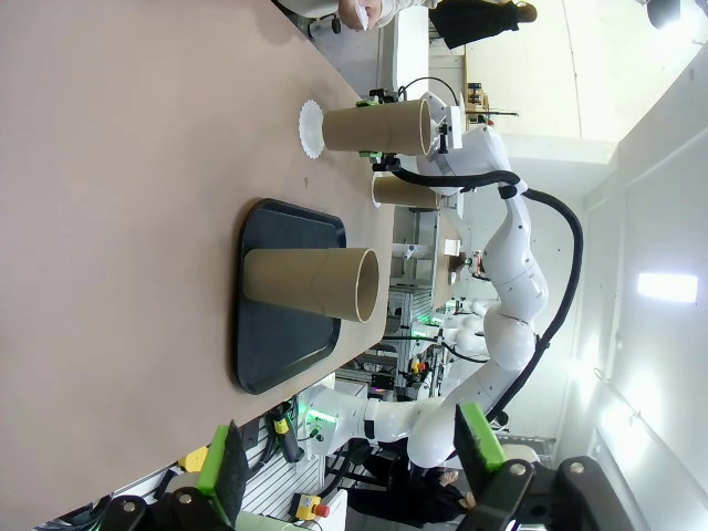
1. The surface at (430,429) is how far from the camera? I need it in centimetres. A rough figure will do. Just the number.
89
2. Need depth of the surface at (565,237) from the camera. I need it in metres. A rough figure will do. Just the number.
4.04
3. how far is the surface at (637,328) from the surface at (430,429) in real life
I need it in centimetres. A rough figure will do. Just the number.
306
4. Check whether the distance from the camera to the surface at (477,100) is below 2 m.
no
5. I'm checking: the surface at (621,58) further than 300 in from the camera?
no
